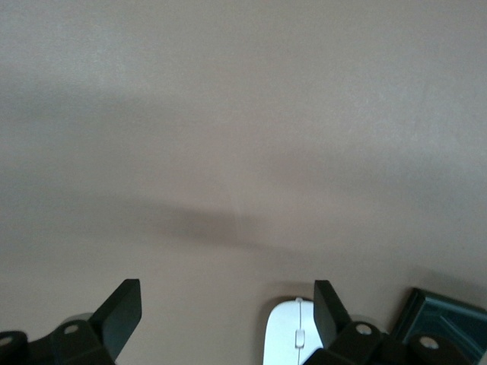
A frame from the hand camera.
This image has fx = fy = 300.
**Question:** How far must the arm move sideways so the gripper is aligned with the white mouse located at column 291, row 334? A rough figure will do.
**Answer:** Estimate: 5 centimetres right.

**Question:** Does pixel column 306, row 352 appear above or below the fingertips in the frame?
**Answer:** Pixel column 306, row 352 appears below the fingertips in the frame.

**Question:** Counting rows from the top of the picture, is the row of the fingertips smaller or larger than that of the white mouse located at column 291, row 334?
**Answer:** The row number is smaller for the fingertips.

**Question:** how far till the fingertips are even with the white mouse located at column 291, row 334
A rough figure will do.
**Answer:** Roughly 7 centimetres.

